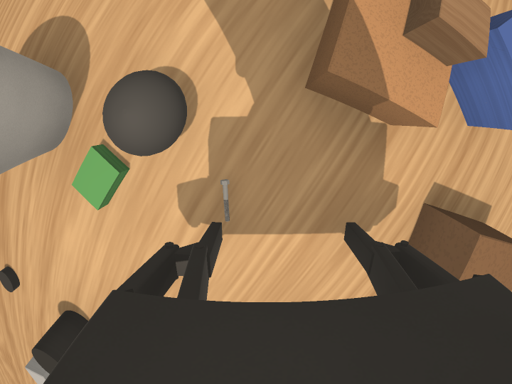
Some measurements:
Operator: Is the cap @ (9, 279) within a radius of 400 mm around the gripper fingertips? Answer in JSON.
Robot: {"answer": true}
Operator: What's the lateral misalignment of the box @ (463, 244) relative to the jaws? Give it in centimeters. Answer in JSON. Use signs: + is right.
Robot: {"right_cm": 10}
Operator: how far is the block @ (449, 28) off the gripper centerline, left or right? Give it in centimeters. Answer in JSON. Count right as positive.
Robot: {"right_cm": 5}
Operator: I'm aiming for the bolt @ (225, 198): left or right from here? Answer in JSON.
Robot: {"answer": "left"}
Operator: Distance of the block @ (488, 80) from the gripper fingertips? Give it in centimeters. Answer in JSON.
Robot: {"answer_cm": 16}
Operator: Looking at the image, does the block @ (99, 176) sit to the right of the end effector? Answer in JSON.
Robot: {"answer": false}
